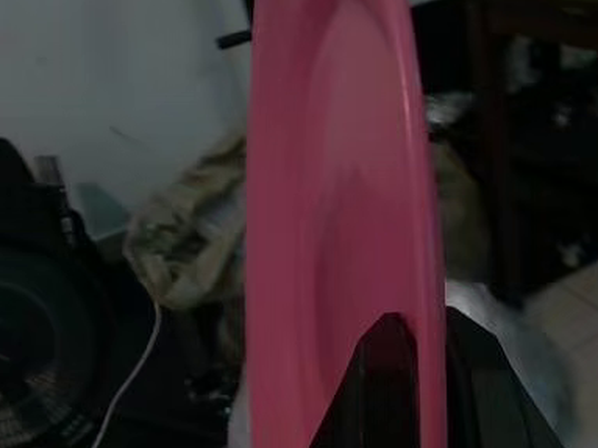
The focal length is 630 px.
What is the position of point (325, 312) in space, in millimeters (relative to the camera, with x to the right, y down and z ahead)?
(7, 24, 171)

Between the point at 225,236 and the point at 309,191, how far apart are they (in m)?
0.824

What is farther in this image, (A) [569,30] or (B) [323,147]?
(A) [569,30]

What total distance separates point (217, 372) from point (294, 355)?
103.8 cm

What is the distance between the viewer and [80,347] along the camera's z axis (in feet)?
2.992

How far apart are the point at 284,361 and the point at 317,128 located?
2.85 inches

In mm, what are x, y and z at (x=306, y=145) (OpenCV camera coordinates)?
(3, -22, 181)

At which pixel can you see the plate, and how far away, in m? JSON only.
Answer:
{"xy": [331, 194], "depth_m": 0.160}

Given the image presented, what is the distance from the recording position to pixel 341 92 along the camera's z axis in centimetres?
14.8

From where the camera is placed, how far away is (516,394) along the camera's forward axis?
7.6cm

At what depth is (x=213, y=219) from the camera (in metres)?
1.117

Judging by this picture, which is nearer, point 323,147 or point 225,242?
point 323,147

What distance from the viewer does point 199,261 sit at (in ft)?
3.256

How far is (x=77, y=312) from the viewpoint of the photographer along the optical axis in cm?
91.4

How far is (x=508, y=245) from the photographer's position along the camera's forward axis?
46.85 inches

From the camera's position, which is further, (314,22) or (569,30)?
(569,30)

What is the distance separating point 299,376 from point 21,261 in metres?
0.794

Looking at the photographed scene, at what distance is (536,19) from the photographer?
2.918ft
